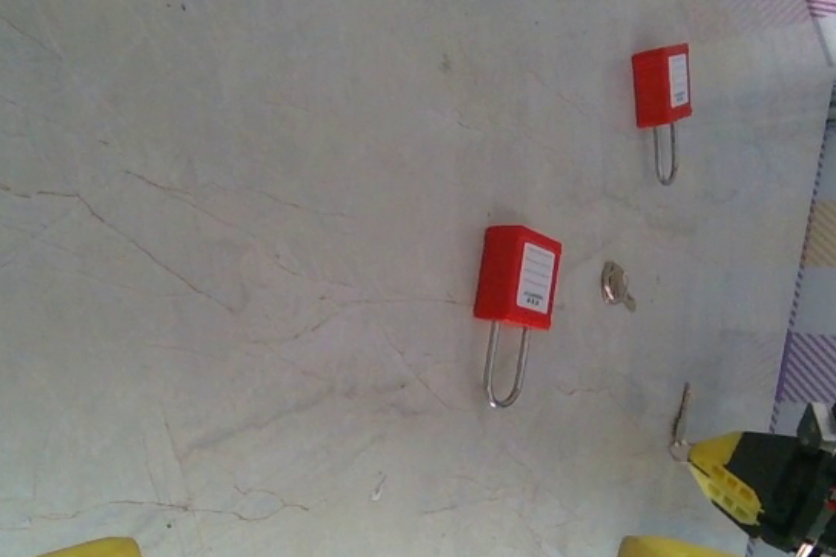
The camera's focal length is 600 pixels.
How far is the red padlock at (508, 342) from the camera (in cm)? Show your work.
True size: about 9.2 cm
Edges: (500, 406), (525, 227)
Size in pixels = sqrt((525 - 500)^2 + (406 - 227)^2) = 181 px
Distance from the camera = focal length * true size / size in pixels = 600 * 9.2 / 181 = 30.5 cm
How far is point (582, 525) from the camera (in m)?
0.388
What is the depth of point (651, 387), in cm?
43.9
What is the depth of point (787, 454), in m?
0.413
